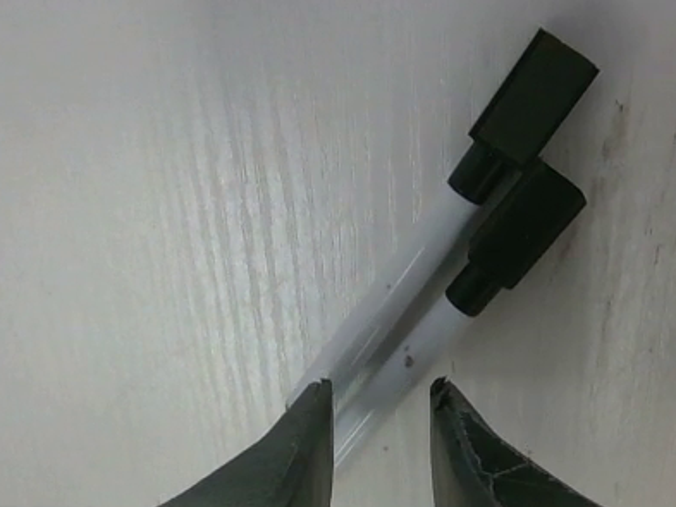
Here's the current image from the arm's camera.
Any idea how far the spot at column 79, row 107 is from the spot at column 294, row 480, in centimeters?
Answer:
around 10.3cm
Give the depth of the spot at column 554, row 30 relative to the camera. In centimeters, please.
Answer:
around 12.8cm
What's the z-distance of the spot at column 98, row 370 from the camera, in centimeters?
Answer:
around 17.6cm
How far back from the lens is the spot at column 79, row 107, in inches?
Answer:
around 6.1in
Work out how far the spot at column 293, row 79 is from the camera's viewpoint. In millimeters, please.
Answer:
around 142mm
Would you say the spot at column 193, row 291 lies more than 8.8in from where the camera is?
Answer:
no
